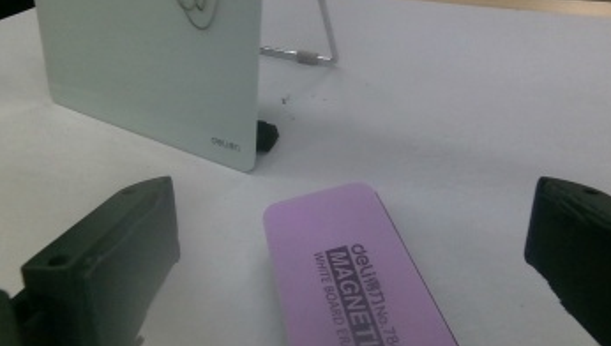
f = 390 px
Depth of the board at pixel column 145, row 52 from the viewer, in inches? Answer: Close to 9.5 inches.
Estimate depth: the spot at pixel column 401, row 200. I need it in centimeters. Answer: Approximately 19.8 centimeters.
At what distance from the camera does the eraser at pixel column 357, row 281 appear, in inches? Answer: Estimated at 5.3 inches.
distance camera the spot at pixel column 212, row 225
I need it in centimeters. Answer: About 20.1 centimeters from the camera.
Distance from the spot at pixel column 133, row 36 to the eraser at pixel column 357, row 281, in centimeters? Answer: Around 20.7 centimeters.
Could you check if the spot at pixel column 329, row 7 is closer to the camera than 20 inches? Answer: yes
